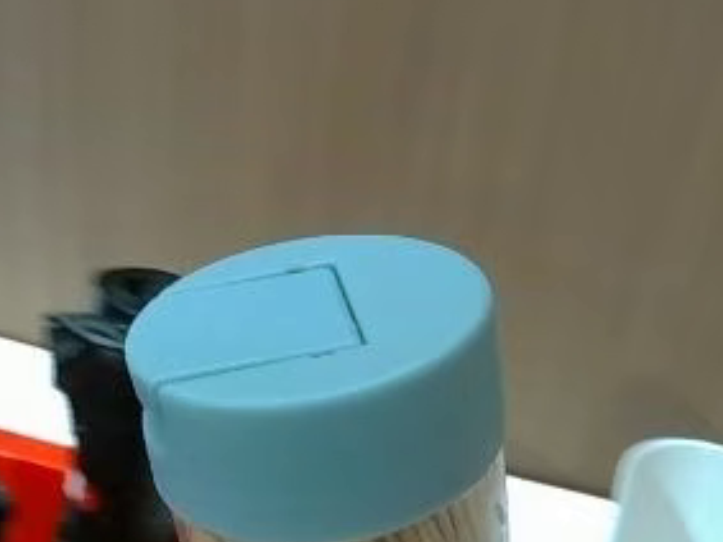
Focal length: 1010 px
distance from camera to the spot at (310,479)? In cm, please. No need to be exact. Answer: 11cm
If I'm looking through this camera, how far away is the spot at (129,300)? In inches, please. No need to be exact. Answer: 13in
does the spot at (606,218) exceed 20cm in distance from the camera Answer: Yes
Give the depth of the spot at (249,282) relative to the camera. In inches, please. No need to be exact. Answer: 5in
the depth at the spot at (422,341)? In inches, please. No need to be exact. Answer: 4in
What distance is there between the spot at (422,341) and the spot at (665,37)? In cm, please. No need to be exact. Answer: 35cm
